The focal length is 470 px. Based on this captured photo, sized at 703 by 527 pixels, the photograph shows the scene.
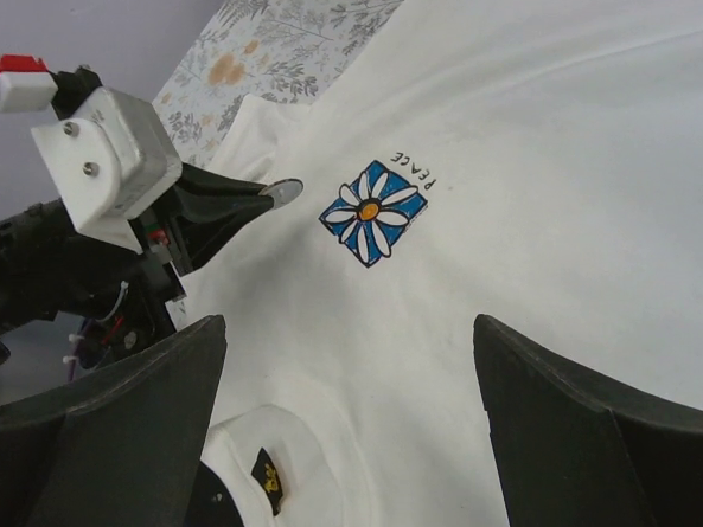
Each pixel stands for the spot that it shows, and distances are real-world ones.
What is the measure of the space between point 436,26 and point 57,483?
418 mm

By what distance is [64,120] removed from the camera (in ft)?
0.625

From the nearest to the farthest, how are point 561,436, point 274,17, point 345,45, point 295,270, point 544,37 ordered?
point 561,436 < point 544,37 < point 295,270 < point 345,45 < point 274,17

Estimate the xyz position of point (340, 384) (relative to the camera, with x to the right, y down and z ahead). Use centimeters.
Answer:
(-0.8, 8.6, 33.2)

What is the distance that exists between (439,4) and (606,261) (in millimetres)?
274

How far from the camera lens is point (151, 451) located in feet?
0.309

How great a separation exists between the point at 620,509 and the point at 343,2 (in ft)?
1.727

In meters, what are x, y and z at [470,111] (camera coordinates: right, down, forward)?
(0.088, -0.112, 0.345)

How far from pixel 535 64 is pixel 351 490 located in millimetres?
316

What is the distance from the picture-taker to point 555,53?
318 mm

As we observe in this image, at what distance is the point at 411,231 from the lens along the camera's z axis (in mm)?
340

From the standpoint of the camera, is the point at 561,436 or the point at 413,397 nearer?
the point at 561,436

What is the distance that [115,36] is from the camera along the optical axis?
670 millimetres

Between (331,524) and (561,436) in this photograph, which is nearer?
(561,436)

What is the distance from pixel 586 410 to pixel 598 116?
0.266 m

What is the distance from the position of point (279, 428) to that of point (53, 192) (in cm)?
63.4

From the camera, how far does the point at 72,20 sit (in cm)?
63.5

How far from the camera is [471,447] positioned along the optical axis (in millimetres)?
266

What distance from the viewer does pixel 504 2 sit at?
360mm

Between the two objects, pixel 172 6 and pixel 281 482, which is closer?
pixel 281 482

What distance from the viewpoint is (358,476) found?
0.299 m

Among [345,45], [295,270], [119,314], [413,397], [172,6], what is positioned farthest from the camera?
[172,6]

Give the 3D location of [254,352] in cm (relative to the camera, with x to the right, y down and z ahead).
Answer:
(-8.2, 7.5, 39.1)
